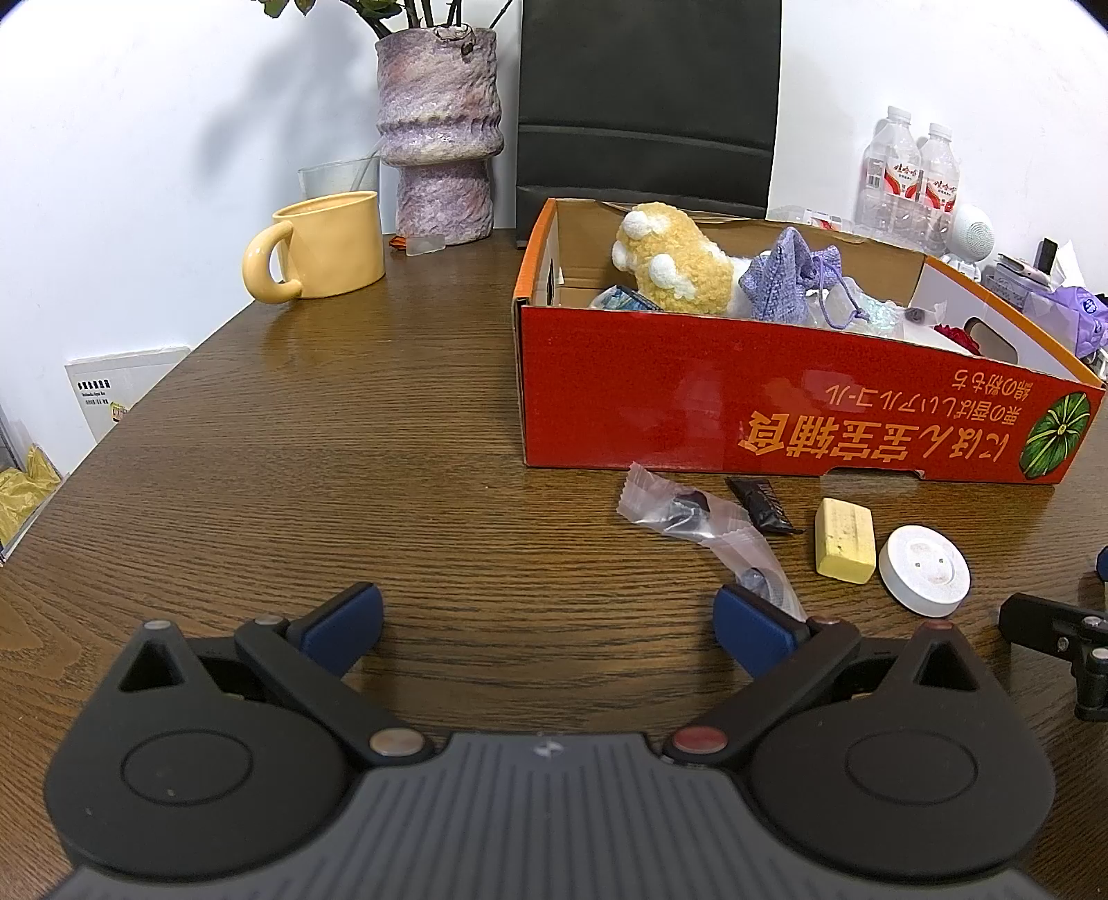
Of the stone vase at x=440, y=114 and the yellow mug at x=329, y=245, the stone vase is taller.
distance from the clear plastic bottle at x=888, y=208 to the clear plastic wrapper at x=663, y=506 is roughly 23.1 inches
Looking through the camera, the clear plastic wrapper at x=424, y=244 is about 19.0 inches away.
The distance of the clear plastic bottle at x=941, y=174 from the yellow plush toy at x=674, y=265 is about 20.2 inches.
